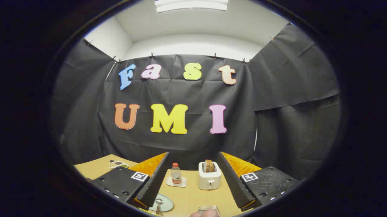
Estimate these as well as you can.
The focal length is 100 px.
The plastic bottle @ (x=175, y=174) — depth in centimetres? Leave out the unit.
40.9

The white toaster @ (x=209, y=175) — depth in centimetres? Leave out the unit.
38.6

The point at (x=185, y=113) — depth in centimetres? Leave out the unit.
84.9

The point at (x=204, y=40) — depth in centimetres? Leave out the unit.
110.3

The point at (x=264, y=61) — depth in centimetres? Leave out the unit.
63.2

The point at (x=174, y=131) — depth in centimetres? Leave out the unit.
81.1

If you measured straight from the plastic bottle @ (x=175, y=174) to the white toaster @ (x=209, y=175) with a ruler, what would you get in centimetres? Leave out the unit.
18.3

